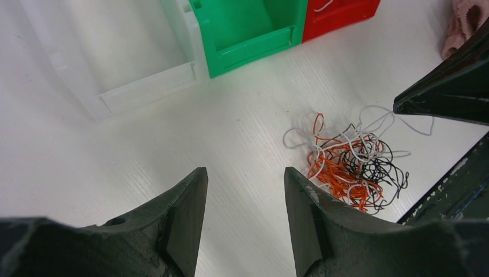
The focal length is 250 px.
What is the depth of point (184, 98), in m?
0.294
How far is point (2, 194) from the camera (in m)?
0.246
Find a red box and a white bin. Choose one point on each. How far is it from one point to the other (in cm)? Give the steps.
Red box: pixel (345, 11), depth ≈ 29.9 cm
White bin: pixel (123, 44), depth ≈ 27.5 cm
Offset across the image ≈ 26.2 cm
Depth offset = 29.9 - 27.5 = 2.4 cm
Total distance = √(offset across the image² + depth offset²) = √(26.2² + 2.4²) = 26.3 cm
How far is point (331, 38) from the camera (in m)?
0.349
